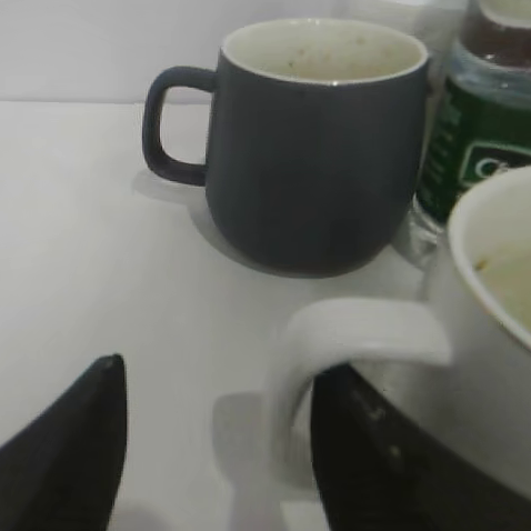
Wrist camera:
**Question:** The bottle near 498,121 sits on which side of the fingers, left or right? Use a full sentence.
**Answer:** Horizontally, the bottle near 498,121 is offset from the gripper to the right.

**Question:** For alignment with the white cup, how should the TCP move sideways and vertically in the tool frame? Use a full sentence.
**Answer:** The sideways and vertical offset from the gripper's axis to the white cup is 4.4 cm to the right and 1.8 cm up.

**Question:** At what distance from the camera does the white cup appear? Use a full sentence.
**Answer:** The distance from the camera to the white cup is 10.6 cm.

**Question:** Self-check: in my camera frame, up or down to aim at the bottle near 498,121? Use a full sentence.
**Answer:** In my own camera frame, to point at the bottle near 498,121 I have to go up.

